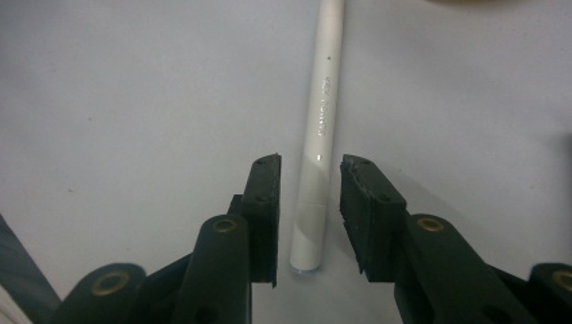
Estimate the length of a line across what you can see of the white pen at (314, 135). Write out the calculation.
Physical size ≈ 1.2 cm
Opposite edges: (305, 134), (331, 137)
Size in the image = √((331 − 305)² + (137 − 134)²) = 26 px
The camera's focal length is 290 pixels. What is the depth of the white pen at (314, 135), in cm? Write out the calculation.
Depth = focal length × physical size ÷ size in the image = 290 × 1.2 ÷ 26 = 13.4 cm
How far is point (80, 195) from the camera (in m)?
0.158
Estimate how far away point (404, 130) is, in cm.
13.0
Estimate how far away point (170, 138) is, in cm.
15.4
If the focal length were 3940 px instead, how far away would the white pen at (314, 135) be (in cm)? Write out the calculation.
Depth = focal length × physical size ÷ size in the image = 3940 × 1.2 ÷ 26 = 181.8 cm
